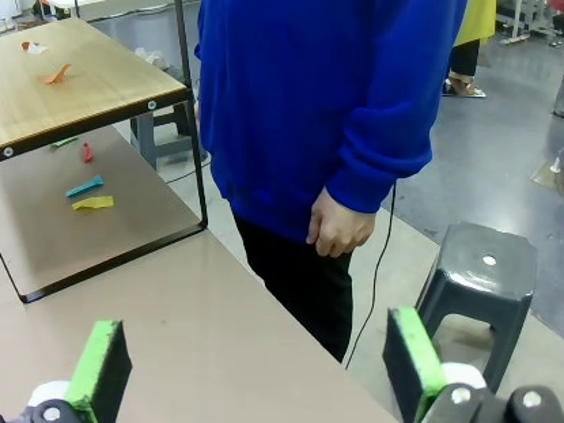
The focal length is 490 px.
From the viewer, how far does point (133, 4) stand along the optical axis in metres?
1.660

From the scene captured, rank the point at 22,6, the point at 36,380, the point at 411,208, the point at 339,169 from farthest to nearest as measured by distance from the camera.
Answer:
1. the point at 22,6
2. the point at 411,208
3. the point at 339,169
4. the point at 36,380

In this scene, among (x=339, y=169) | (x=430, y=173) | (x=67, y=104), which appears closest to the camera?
(x=67, y=104)

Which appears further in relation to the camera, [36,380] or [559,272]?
[559,272]

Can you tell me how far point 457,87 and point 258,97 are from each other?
2756 millimetres

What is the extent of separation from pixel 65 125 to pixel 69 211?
0.200m

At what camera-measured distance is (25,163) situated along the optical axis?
63.1 centimetres

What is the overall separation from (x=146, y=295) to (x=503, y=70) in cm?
363.7

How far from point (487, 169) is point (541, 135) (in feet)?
1.992

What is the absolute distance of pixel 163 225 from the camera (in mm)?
523

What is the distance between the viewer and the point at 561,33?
4284mm

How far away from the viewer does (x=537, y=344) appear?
1359 mm

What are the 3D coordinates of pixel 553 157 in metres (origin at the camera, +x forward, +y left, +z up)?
(2.305, -1.446, 0.267)

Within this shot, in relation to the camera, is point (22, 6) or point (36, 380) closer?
point (36, 380)

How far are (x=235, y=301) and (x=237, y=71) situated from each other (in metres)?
0.280

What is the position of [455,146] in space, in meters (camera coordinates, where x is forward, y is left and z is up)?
(2.411, -0.905, 0.327)

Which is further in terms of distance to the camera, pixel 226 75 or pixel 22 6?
pixel 22 6

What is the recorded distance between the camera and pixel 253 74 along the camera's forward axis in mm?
556

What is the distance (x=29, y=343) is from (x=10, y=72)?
1.001 ft

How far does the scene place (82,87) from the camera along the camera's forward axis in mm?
429

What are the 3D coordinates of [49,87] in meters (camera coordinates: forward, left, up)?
(0.435, 0.229, 0.122)

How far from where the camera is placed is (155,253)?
485 millimetres

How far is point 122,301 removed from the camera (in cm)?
43.2
